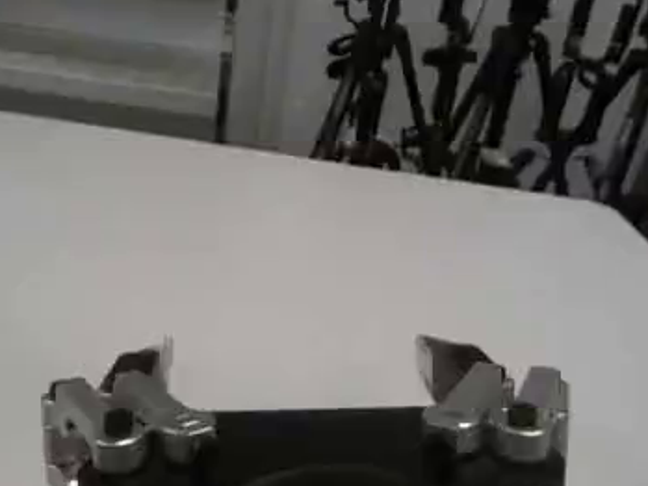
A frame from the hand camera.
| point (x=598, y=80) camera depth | 130 cm |
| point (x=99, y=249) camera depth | 41 cm |
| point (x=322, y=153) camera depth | 117 cm |
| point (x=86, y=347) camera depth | 32 cm |
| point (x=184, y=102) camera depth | 104 cm |
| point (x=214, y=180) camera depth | 55 cm |
